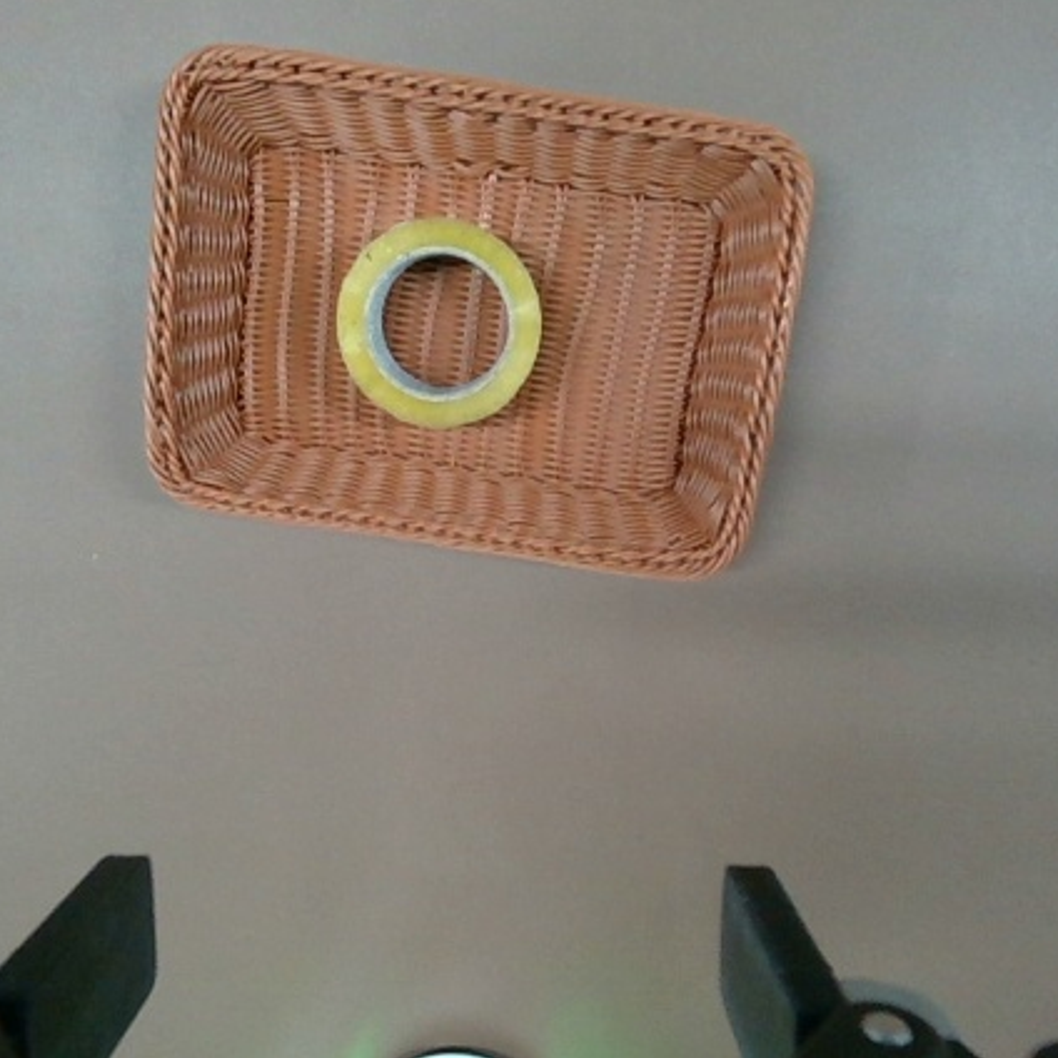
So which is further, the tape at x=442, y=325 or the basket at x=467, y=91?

the tape

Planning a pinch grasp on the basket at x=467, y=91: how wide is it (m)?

approx. 0.246 m

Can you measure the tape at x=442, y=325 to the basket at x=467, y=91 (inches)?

approx. 5.3 in

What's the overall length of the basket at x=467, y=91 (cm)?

approx. 34.5 cm

